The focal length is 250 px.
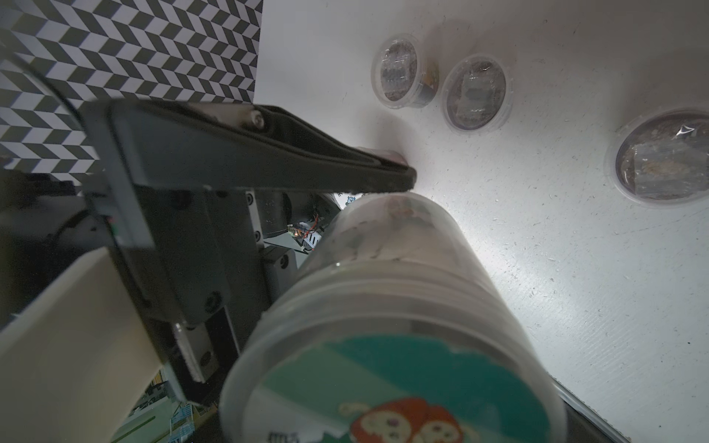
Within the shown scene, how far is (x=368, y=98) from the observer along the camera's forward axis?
37.4 cm

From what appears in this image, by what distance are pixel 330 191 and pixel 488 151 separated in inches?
10.74

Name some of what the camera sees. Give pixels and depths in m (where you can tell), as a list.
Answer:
- seed container [399, 268]
- table [575, 249]: 0.268 m

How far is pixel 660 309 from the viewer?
23.8 cm

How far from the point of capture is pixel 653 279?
23.7 cm

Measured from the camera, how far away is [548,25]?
0.245 meters

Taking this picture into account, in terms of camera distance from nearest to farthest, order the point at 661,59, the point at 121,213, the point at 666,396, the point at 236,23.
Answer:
the point at 121,213 → the point at 661,59 → the point at 666,396 → the point at 236,23

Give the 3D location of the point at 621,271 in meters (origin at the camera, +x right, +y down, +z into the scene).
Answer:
(0.249, 0.037, 0.249)

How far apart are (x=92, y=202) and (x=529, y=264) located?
351mm

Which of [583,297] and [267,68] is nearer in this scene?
[583,297]

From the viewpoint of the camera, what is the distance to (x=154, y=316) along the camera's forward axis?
94 millimetres

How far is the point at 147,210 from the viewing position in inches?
3.00

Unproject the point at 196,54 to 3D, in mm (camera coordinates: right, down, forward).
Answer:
(-330, -306, 456)

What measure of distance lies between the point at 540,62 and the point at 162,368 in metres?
0.371

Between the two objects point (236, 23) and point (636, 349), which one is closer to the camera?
point (636, 349)

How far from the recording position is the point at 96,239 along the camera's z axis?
0.085m

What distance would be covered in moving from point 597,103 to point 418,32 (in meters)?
0.213

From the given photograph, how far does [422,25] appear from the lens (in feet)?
1.018
